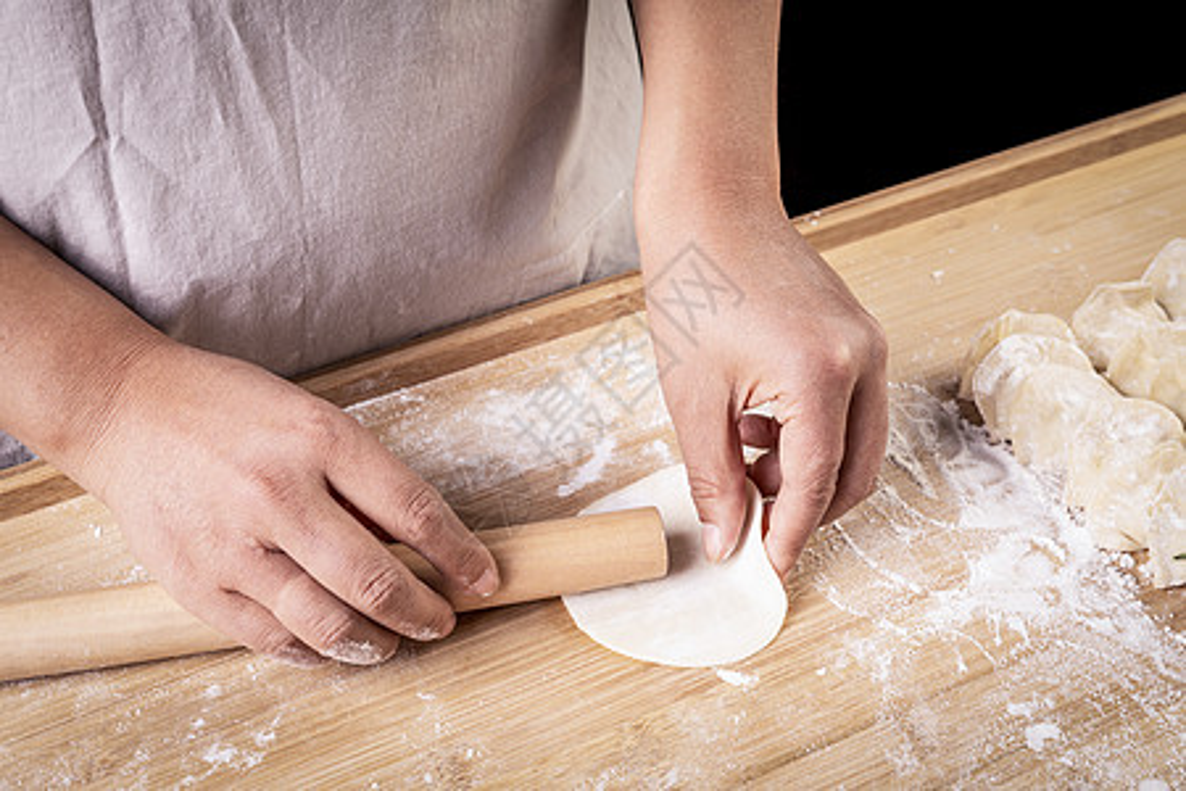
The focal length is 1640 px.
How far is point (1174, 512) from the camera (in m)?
0.607
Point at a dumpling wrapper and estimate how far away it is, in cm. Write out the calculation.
Pixel: (689, 589)
Endpoints: (565, 597), (786, 607)
Apparent span = √((786 - 565)² + (607 - 597)²) = 221 px
Actual span ≈ 8.3 cm
Depth = focal length × actual span / apparent span = 1640 × 8.3 / 221 = 61.6 cm
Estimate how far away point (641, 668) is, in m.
0.598
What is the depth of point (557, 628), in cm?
61.4
